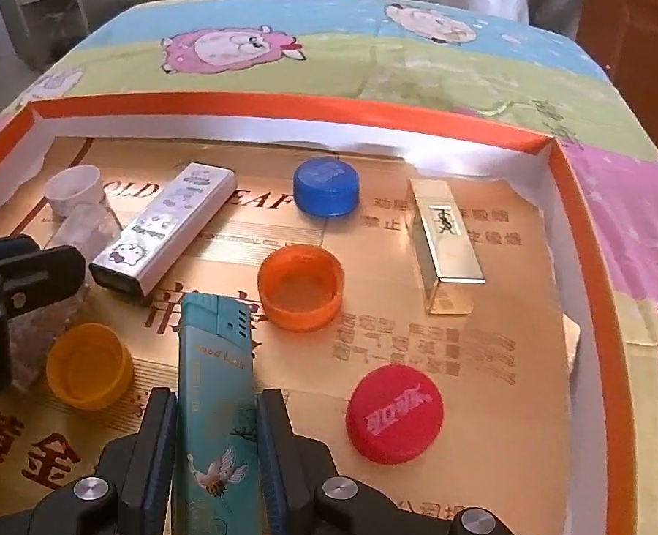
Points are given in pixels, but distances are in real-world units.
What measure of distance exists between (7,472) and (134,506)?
0.310 ft

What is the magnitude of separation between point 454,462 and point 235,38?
1.157 ft

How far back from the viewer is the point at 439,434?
0.447ft

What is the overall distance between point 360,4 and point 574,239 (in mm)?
353

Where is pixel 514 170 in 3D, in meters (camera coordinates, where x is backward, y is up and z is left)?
(-0.212, 0.048, -0.096)

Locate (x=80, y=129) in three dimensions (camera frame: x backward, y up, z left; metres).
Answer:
(-0.230, 0.085, 0.143)

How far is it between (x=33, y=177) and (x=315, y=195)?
16.4 centimetres

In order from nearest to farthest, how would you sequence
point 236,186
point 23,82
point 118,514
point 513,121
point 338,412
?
1. point 118,514
2. point 338,412
3. point 236,186
4. point 513,121
5. point 23,82

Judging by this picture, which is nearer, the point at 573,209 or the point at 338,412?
the point at 338,412

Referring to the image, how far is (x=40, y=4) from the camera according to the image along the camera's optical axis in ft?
4.49

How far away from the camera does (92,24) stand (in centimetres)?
145.8

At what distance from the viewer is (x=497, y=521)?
69 mm

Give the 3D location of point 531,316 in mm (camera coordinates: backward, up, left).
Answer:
(-164, -18, -80)

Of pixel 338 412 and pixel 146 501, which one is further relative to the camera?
pixel 338 412

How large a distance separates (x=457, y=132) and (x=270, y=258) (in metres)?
0.12

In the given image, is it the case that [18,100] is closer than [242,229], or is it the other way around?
[242,229]

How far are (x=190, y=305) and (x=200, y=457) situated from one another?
0.05 meters

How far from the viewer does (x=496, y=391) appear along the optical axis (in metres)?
0.14

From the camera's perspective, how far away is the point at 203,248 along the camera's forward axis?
0.585 feet

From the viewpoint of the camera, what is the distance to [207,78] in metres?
0.29

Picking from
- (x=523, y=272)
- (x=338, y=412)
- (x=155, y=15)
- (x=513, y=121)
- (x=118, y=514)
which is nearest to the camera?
(x=118, y=514)

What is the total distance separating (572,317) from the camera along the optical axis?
0.16 metres

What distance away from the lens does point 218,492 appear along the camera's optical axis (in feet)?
0.34
